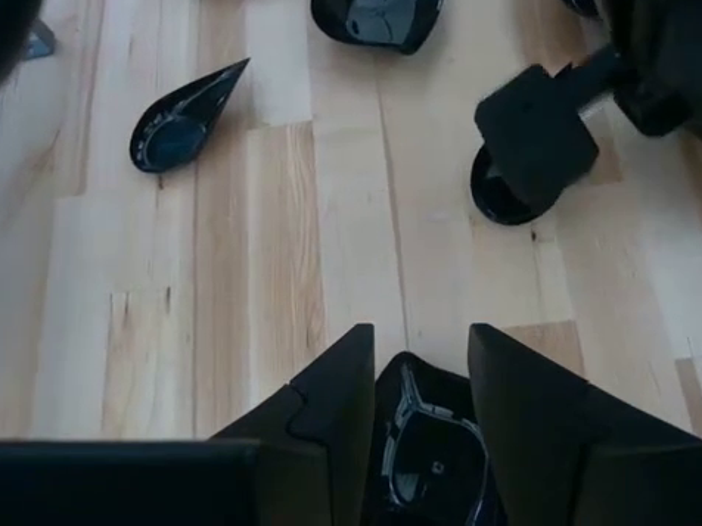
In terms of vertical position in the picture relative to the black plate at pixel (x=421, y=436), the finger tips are further up.
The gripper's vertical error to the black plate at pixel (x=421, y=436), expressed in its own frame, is 10.3 centimetres down.
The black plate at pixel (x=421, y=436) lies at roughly 23.3 centimetres from the camera.
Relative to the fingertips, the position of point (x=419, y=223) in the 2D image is higher.
